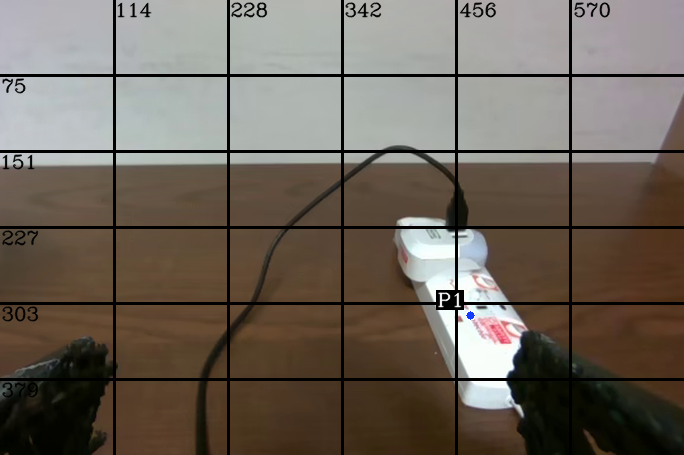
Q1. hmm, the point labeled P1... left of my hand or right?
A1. right

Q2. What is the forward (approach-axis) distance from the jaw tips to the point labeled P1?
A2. ~7.2 inches

